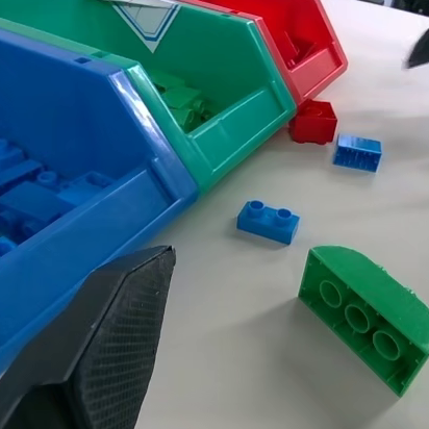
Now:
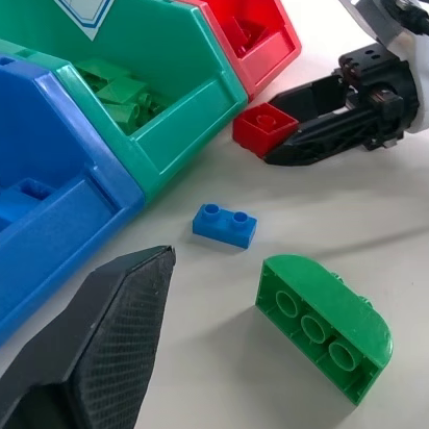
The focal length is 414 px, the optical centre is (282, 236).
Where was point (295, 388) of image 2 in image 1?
[337, 377]
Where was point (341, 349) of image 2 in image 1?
[385, 337]
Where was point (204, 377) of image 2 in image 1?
[249, 361]
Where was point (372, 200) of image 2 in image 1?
[414, 206]
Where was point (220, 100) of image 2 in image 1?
[270, 107]
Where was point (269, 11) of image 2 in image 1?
[317, 29]
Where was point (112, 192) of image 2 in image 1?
[170, 182]
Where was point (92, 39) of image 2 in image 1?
[152, 51]
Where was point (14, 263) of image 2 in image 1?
[82, 239]
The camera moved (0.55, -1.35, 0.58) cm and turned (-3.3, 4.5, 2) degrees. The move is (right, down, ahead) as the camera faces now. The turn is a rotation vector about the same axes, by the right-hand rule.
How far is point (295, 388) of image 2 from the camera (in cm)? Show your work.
Same point in image 1: (337, 377)
Lens distortion: small
Without the rotation = (337, 377) rotated by (3.3, -4.5, -2) degrees = (308, 349)
Parallax in y = 349 - 388 = -39 px
Pixels from centre = 349 - 236 = 113 px
Depth = (focal length · move down - pixels from centre · move ahead) / parallax = (414 · (-1.35) - 113 · 0.58) / (-39) = (-558.9 - 65.54) / (-39) = -624.44 / (-39) = 16.0 cm
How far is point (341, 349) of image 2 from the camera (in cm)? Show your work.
Same point in image 1: (385, 337)
Lens distortion: small
Without the rotation = (385, 337) rotated by (3.3, -4.5, -2) degrees = (353, 308)
Parallax in y = 308 - 349 = -41 px
Pixels from centre = 308 - 236 = 72 px
Depth = (focal length · move down - pixels from centre · move ahead) / parallax = (414 · (-1.35) - 72 · 0.58) / (-41) = (-558.9 - 41.76) / (-41) = -600.66 / (-41) = 14.7 cm
